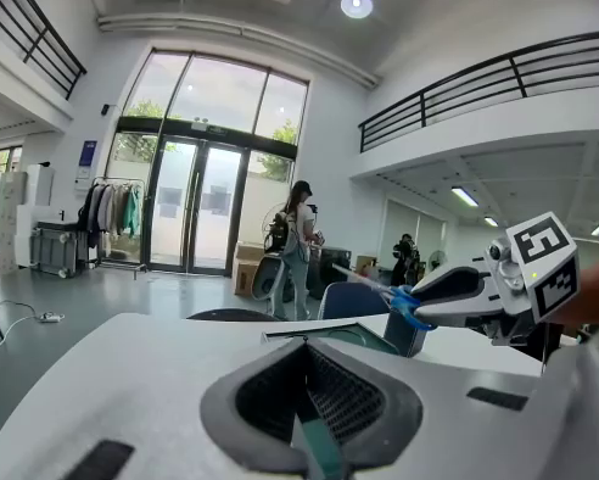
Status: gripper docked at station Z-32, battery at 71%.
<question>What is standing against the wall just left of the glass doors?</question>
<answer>A rack of hanging clothes</answer>
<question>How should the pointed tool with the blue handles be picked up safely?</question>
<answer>By the handles, blades kept closed</answer>
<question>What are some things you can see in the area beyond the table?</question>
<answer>Glass doors, clothes rack, people, cardboard boxes, railings</answer>
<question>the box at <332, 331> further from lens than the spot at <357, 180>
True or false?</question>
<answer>False.</answer>
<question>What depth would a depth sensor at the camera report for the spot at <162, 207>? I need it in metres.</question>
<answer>Approximately 2.88m.</answer>
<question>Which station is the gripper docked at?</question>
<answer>The gripper is docked at station Z-32.</answer>
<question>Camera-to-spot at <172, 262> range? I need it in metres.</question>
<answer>Approximately 3.02m.</answer>
